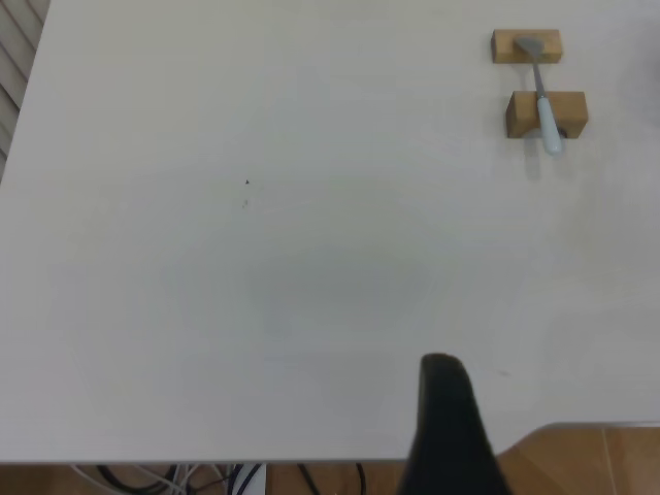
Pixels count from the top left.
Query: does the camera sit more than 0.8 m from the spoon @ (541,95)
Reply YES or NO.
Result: NO
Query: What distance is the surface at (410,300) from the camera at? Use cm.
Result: Maybe 50.4 cm.
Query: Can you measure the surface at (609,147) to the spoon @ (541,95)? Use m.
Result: roughly 0.080 m
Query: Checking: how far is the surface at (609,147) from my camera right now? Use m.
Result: Somewhere near 0.561 m.
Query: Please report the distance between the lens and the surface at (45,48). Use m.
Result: Close to 0.630 m.
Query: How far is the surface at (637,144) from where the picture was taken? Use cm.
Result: It's roughly 56.2 cm from the lens.
